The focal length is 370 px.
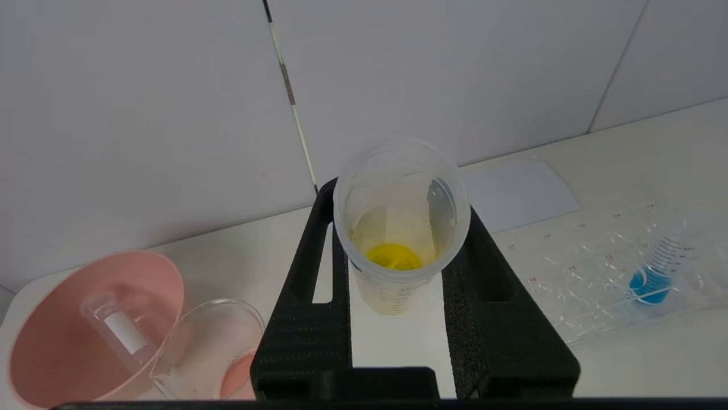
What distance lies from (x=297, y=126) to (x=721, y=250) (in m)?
0.48

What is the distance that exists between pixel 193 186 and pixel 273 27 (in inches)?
8.15

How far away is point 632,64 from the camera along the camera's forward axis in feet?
1.51

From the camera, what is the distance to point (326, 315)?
0.250ft

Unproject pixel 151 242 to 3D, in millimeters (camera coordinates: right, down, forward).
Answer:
(-268, 51, 468)

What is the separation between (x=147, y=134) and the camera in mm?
364

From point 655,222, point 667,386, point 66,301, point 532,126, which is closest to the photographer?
point 667,386

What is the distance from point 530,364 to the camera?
0.07 meters

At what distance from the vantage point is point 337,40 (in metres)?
0.35

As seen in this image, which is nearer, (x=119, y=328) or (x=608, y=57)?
(x=119, y=328)

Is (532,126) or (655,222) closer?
(655,222)

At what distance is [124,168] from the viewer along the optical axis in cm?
38.4

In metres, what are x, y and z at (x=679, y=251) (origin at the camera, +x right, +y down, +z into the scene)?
(0.253, 0.039, 0.288)

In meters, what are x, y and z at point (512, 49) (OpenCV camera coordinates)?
(0.167, -0.168, 0.401)

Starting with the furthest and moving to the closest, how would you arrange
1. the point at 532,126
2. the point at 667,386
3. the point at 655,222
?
the point at 532,126 > the point at 655,222 > the point at 667,386

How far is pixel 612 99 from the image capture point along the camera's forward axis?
0.50 m

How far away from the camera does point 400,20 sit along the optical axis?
34.8 centimetres

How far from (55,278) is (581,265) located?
2.050ft

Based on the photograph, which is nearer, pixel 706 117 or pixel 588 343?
pixel 588 343

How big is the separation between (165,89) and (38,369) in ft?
0.90

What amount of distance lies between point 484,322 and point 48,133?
0.42m

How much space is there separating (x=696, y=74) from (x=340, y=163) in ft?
1.67

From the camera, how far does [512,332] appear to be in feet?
0.23
